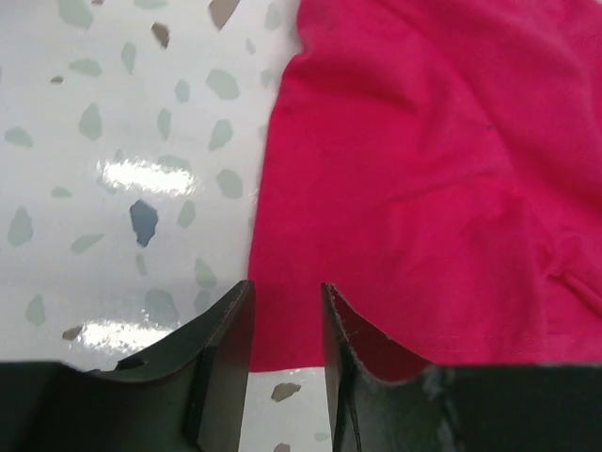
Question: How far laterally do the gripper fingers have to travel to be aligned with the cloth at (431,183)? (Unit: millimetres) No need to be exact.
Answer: Right: 74 millimeters

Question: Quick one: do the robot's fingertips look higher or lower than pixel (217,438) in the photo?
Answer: Higher

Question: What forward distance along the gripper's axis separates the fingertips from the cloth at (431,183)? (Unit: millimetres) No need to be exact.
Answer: 66 millimeters

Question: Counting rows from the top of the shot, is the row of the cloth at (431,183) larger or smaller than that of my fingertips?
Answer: Smaller

